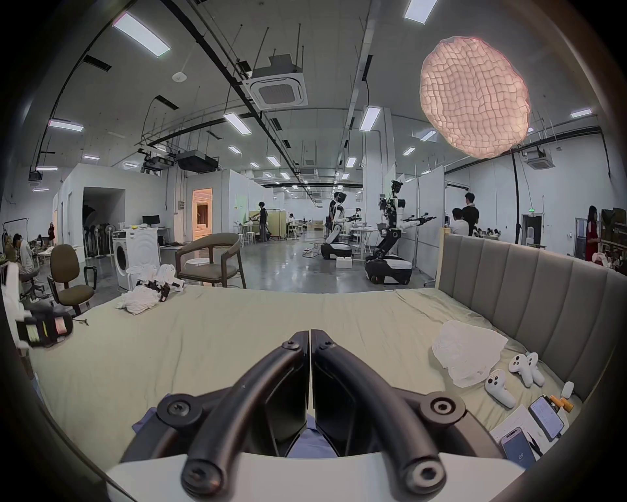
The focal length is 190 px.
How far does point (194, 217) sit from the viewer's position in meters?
6.683

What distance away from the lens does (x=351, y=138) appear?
6.153 m

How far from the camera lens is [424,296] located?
35.81 inches

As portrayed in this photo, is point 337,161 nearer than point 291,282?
No

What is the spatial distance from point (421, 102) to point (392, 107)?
5656mm

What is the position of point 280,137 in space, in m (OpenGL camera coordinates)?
(-1.387, 4.786, -6.757)

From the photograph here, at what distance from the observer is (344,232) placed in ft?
14.541

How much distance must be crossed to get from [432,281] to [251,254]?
4.279m

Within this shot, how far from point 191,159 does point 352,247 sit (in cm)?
630.1

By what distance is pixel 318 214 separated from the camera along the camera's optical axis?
7748 mm

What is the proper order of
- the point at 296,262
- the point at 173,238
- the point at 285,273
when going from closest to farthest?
the point at 285,273 < the point at 296,262 < the point at 173,238

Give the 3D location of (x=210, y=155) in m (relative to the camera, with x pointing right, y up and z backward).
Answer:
(-4.227, 3.943, -6.211)

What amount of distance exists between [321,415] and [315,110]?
7.236 metres

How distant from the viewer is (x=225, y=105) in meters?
4.016

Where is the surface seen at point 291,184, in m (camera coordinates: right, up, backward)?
(-0.956, 2.810, -7.467)

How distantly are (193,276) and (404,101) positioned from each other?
22.688 feet

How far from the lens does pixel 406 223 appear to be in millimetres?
2375

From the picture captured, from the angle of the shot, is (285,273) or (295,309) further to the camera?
(285,273)

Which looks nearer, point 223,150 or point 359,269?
point 359,269

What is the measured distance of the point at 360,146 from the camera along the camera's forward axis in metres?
6.158

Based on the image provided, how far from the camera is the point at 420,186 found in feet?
9.694

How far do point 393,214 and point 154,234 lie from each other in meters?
3.505

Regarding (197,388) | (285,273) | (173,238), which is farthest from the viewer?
(173,238)
